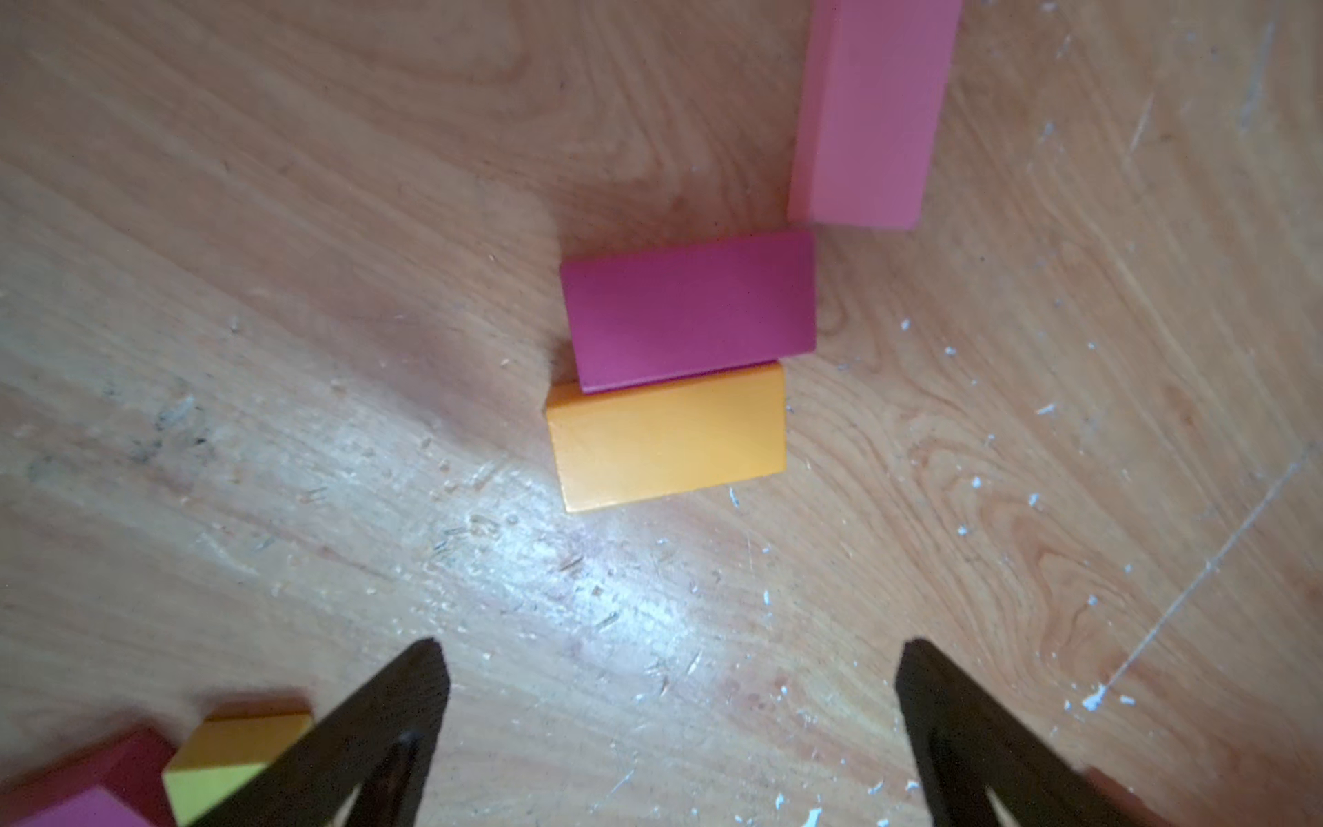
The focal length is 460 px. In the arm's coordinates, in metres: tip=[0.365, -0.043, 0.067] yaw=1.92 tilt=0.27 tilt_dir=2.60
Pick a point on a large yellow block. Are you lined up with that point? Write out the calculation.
Large yellow block: at (231, 748)
Spot straight below the gripper: (635, 531)
Gap right in the picture ≈ -0.115 m
Gap up in the picture ≈ -0.047 m
Picture right, in the arm's axes = (cos(yaw), sin(yaw)) = (cos(1.92), sin(1.92)) = (-0.342, 0.940)
Picture up, in the arm's axes = (-sin(yaw), cos(yaw)) = (-0.940, -0.342)
Move = gap right × picture right + gap up × picture up = -0.115 × (-0.342, 0.940) + (-0.047) × (-0.940, -0.342) = (0.084, -0.092) m
Target = tip + move = (0.365, -0.043) + (0.084, -0.092) = (0.449, -0.135) m
Length of the move = √(0.084² + (-0.092)²) = 0.125 m
Lined up (within 0.02 m)? 0.125 ≥ 0.02, so no
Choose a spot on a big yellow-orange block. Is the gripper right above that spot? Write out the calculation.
Big yellow-orange block: at (654, 440)
Spot straight below the gripper: (635, 531)
Gap right in the picture ≈ 0.003 m
Gap up in the picture ≈ 0.033 m
Picture right, in the arm's axes = (cos(yaw), sin(yaw)) = (cos(1.92), sin(1.92)) = (-0.342, 0.940)
Picture up, in the arm's axes = (-sin(yaw), cos(yaw)) = (-0.940, -0.342)
Move = gap right × picture right + gap up × picture up = 0.003 × (-0.342, 0.940) + 0.033 × (-0.940, -0.342) = (-0.032, -0.008) m
Target = tip + move = (0.365, -0.043) + (-0.032, -0.008) = (0.333, -0.051) m
Length of the move = √((-0.032)² + (-0.008)²) = 0.033 m
Lined up (within 0.02 m)? 0.033 ≥ 0.02, so no
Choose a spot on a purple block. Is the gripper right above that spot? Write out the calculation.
Purple block: at (686, 311)
Spot straight below the gripper: (635, 531)
Gap right in the picture ≈ 0.011 m
Gap up in the picture ≈ 0.063 m
Picture right, in the arm's axes = (cos(yaw), sin(yaw)) = (cos(1.92), sin(1.92)) = (-0.342, 0.940)
Picture up, in the arm's axes = (-sin(yaw), cos(yaw)) = (-0.940, -0.342)
Move = gap right × picture right + gap up × picture up = 0.011 × (-0.342, 0.940) + 0.063 × (-0.940, -0.342) = (-0.063, -0.011) m
Target = tip + move = (0.365, -0.043) + (-0.063, -0.011) = (0.302, -0.054) m
Length of the move = √((-0.063)² + (-0.011)²) = 0.064 m
Lined up (within 0.02 m)? 0.064 ≥ 0.02, so no
